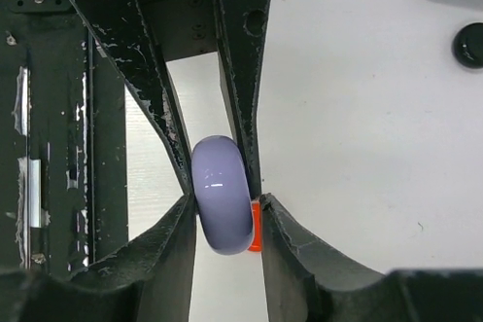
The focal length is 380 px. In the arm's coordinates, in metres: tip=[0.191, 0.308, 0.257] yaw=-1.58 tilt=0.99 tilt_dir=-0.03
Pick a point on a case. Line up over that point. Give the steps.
Case: pixel (222, 192)
Spot straight below the gripper: (228, 201)
Error right in the picture ≈ -0.002 m
Error up in the picture ≈ 0.004 m
Picture right, in the arm's axes = (cos(yaw), sin(yaw)) = (cos(-1.58), sin(-1.58)) = (-0.009, -1.000)
Picture up, in the arm's axes = (-sin(yaw), cos(yaw)) = (1.000, -0.009)
Move = error right * picture right + error up * picture up = -0.002 * (-0.009, -1.000) + 0.004 * (1.000, -0.009) = (0.004, 0.002) m
New position = tip + move = (0.191, 0.308) + (0.004, 0.002) = (0.195, 0.310) m
Length of the move = sqrt(0.004^2 + 0.002^2) = 0.004 m
Lined up to begin with (within 0.02 m)? 0.004 < 0.02, so yes
